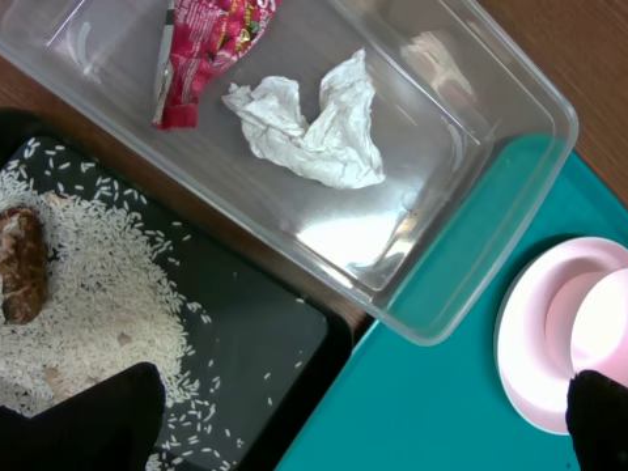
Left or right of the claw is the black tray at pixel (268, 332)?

Left.

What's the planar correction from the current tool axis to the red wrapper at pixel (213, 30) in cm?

Left: 10.1 centimeters, up: 7.2 centimeters.

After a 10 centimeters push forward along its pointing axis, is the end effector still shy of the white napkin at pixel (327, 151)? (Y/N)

Y.

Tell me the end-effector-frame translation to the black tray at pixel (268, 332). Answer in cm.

Left: 7.7 centimeters, down: 13.9 centimeters, forward: 19.1 centimeters.

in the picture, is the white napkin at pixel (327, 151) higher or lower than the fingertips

Higher.

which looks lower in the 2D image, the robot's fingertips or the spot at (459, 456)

The spot at (459, 456).

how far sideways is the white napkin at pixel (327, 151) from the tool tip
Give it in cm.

Left: 2.8 centimeters.

